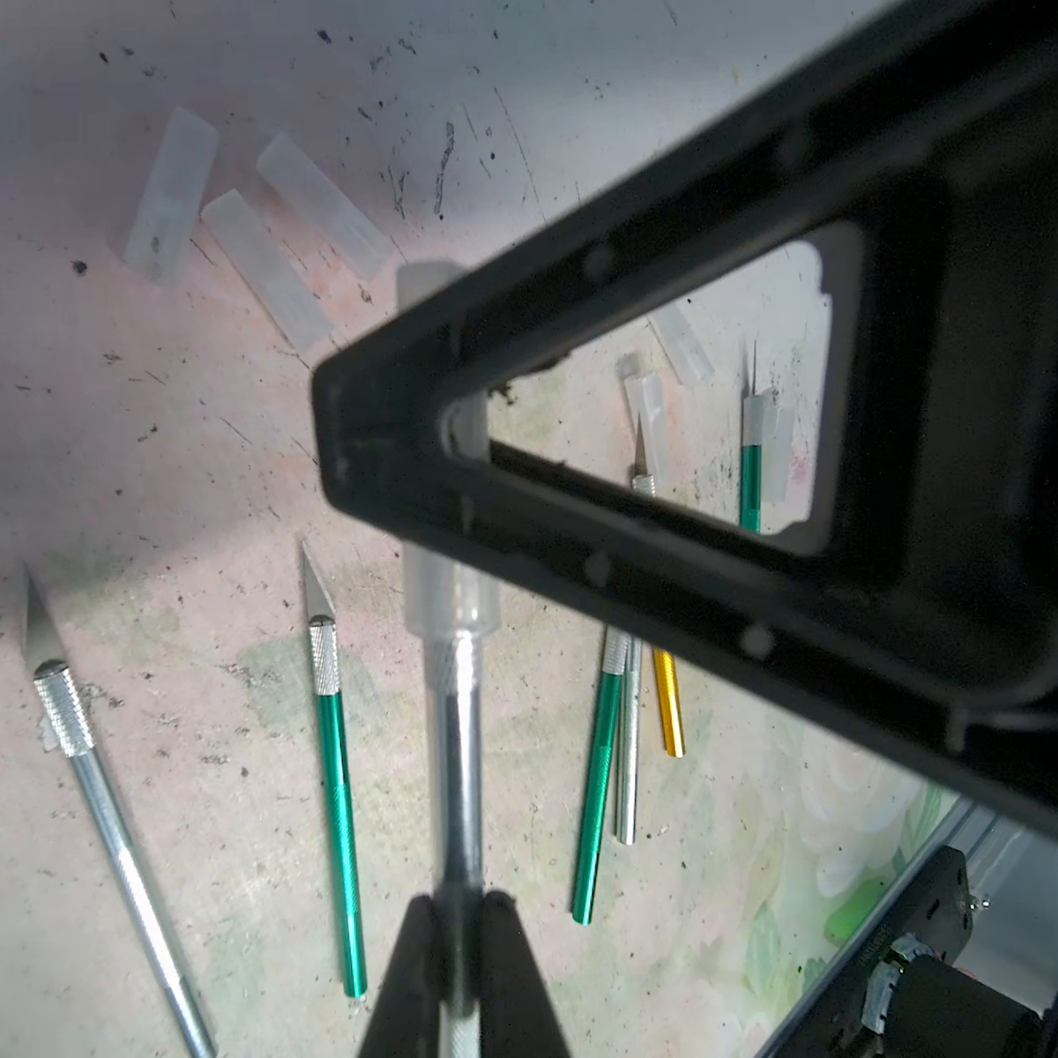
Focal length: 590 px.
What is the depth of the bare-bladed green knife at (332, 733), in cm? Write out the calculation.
True span ≈ 12.8 cm
Endpoints: (316, 567), (358, 997)
Apparent span = √((358 - 316)² + (997 - 567)²) = 432 px
Depth = focal length × true span / apparent span = 590 × 12.8 / 432 = 17.5 cm
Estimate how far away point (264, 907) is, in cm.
17.7
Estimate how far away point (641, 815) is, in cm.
25.2
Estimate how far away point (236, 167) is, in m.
0.157
